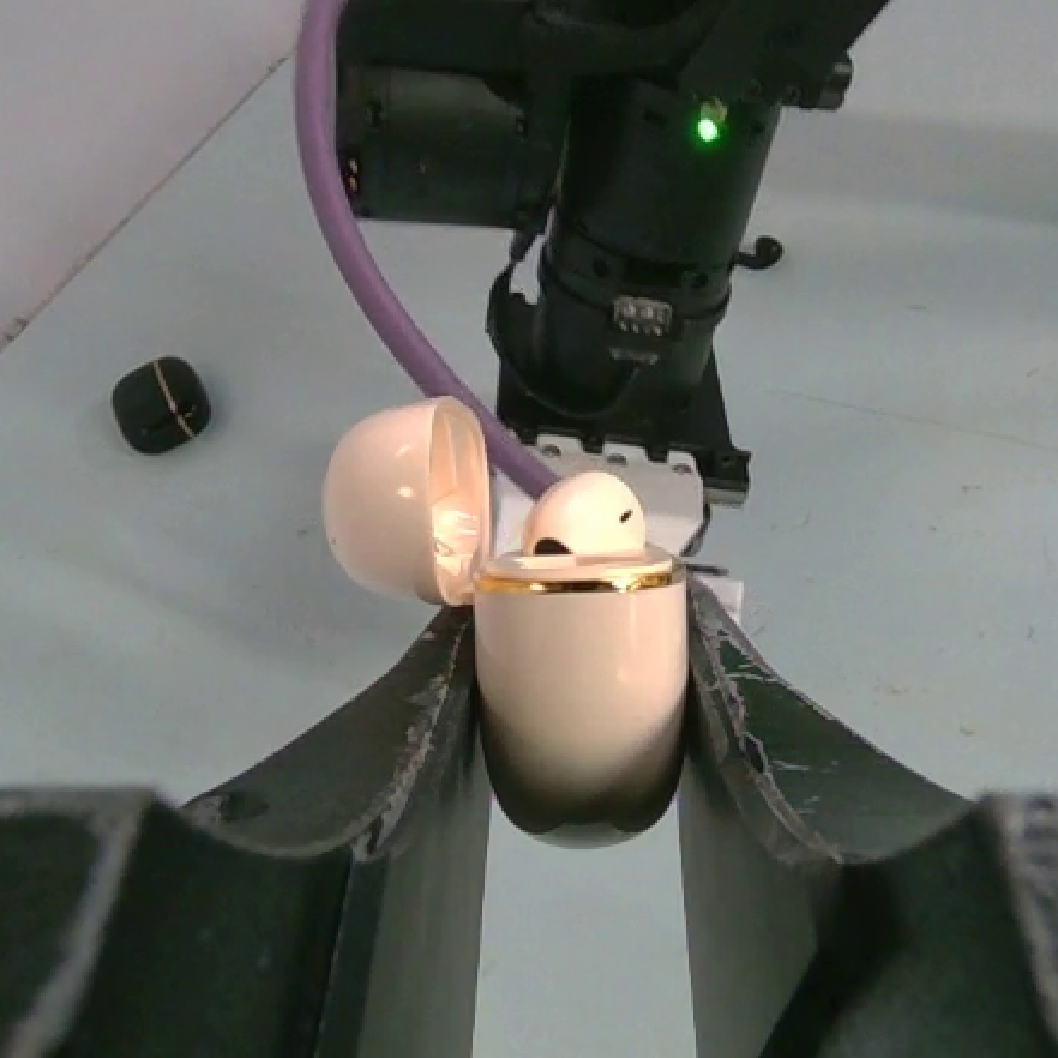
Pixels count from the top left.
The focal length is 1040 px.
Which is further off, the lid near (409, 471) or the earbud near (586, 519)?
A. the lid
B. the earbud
B.
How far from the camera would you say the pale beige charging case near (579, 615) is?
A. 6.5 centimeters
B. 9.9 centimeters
B.
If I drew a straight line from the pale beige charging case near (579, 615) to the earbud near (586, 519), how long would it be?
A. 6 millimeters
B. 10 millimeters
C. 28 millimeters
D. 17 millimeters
C.
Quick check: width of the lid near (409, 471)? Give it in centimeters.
1.8 centimeters
